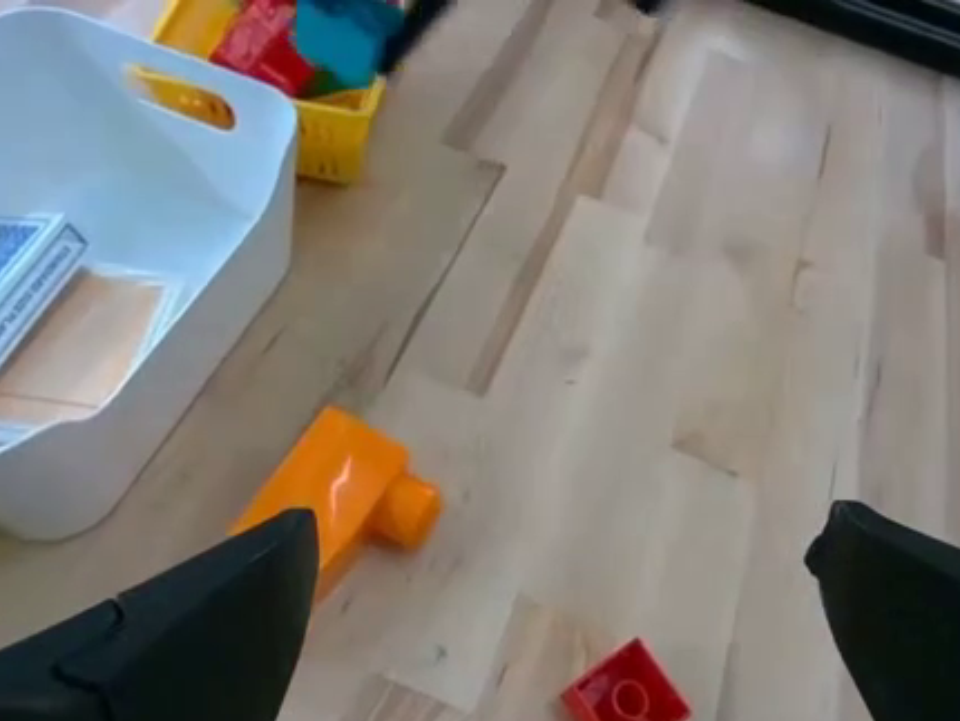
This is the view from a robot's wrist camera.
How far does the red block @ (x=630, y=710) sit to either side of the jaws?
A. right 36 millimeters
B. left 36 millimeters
A. right 36 millimeters

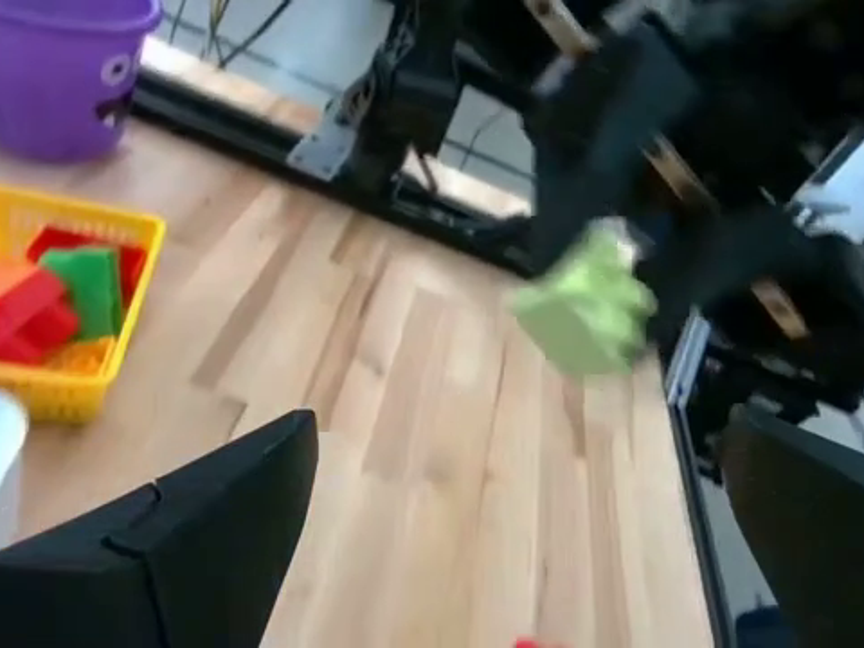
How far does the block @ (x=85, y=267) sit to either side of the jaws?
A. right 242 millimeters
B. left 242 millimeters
B. left 242 millimeters

